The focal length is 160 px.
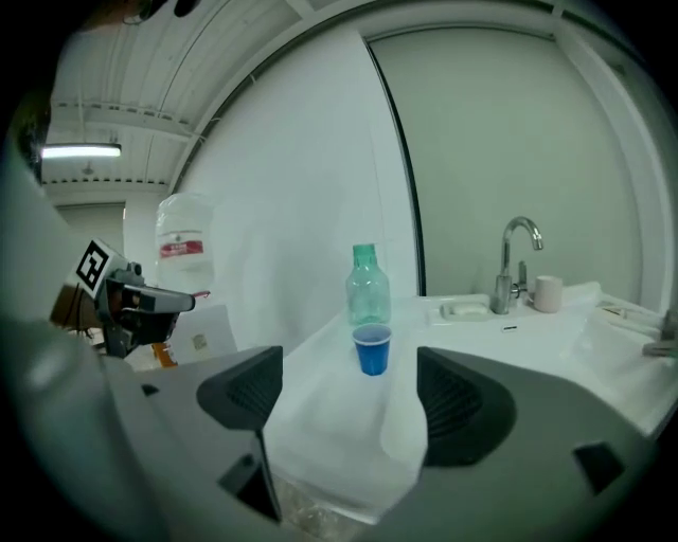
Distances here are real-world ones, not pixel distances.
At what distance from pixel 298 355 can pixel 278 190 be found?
0.762 meters

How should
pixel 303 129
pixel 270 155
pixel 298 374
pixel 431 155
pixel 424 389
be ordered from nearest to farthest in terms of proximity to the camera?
1. pixel 424 389
2. pixel 298 374
3. pixel 431 155
4. pixel 303 129
5. pixel 270 155

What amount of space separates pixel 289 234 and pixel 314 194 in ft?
0.720

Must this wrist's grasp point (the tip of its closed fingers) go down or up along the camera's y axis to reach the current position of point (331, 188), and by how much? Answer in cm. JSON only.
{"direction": "up", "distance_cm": 37.8}

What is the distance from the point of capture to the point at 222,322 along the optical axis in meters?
0.611

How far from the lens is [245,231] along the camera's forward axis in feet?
2.976

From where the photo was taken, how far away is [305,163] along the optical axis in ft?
2.105

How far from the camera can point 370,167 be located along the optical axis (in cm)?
51.9

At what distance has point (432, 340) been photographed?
13.42 inches

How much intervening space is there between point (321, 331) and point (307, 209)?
51.0 cm

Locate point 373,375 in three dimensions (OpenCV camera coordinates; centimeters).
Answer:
(5.7, 19.2, 25.6)

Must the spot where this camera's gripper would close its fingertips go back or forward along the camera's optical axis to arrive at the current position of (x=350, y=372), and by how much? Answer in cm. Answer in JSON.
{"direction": "forward", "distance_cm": 16.6}

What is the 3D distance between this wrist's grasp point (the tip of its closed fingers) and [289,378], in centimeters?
21.7

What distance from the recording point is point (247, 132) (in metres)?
0.836

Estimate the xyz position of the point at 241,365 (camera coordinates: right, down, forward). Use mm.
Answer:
(-41, 39, 53)

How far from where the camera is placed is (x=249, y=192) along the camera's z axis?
854 millimetres

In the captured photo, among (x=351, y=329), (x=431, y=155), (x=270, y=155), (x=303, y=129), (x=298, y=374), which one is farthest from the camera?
(x=270, y=155)

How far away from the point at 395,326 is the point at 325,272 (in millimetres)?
350

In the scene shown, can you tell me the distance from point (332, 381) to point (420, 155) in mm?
828

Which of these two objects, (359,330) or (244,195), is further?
(244,195)

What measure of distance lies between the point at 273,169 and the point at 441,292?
1001 mm

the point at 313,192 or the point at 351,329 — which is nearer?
the point at 351,329

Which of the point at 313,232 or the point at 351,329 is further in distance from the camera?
the point at 313,232

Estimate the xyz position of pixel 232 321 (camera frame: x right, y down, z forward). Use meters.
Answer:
(-0.925, 0.437, 1.165)

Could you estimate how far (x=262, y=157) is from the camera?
2.547 ft

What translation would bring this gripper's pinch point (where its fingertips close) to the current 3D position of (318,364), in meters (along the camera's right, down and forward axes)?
(-0.041, 0.141, 0.189)

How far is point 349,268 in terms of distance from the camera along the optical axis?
0.607 m
